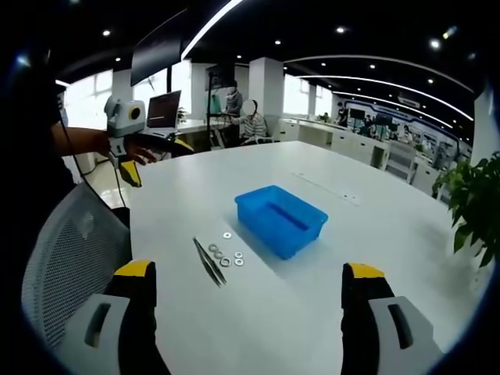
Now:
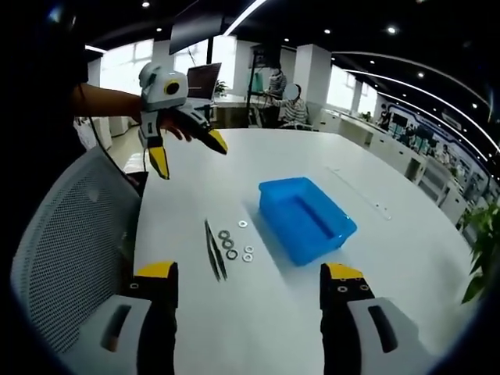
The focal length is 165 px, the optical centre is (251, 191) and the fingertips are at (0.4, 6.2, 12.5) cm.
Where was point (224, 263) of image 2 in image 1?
[220, 270]
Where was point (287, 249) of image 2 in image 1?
[272, 248]
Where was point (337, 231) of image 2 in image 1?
[311, 224]
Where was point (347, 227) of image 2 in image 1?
[319, 219]
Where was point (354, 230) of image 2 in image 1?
[325, 219]
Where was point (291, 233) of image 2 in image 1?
[272, 233]
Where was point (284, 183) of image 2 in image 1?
[256, 193]
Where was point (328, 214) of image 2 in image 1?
[300, 212]
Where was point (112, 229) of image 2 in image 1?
[110, 261]
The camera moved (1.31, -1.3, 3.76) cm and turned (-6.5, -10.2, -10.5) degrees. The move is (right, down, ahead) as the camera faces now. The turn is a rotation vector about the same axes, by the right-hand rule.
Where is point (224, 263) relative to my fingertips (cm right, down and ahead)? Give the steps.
Match in image 1: (220, 270)
Lens distortion: too large to triangulate
Depth by eye ≈ 22.7 cm
Right of the camera ≈ -4.0 cm
Down from the camera ≈ 10.7 cm
Offset = (right, down, depth) - fingertips = (-4.0, 10.7, 22.7) - (0.4, 6.2, 12.5) = (-4.4, 4.5, 10.2) cm
Would the fingertips close on that exact spot? no
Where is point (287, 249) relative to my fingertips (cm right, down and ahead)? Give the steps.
Match in image 1: (272, 248)
Lens distortion: too large to triangulate
Depth by eye ≈ 25.1 cm
Right of the camera ≈ 5.9 cm
Down from the camera ≈ 9.5 cm
Offset = (right, down, depth) - fingertips = (5.9, 9.5, 25.1) - (0.4, 6.2, 12.5) = (5.5, 3.3, 12.6) cm
Would the fingertips close on that exact spot? no
